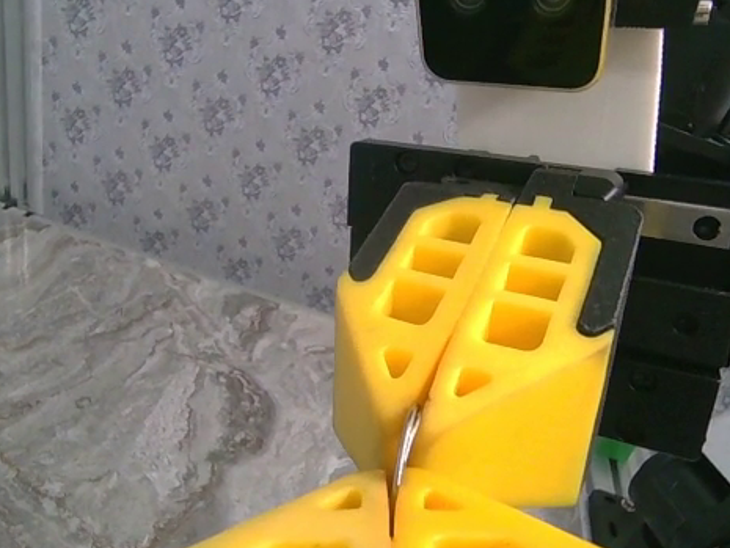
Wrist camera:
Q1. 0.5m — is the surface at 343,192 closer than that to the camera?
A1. No.

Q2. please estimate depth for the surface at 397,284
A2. Around 0.116m.

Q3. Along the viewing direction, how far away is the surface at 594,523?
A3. Around 0.518m.

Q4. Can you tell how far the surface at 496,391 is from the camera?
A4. Around 0.093m.

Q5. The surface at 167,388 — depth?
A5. Around 0.554m.

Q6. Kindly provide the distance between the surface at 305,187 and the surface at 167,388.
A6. Around 0.295m.

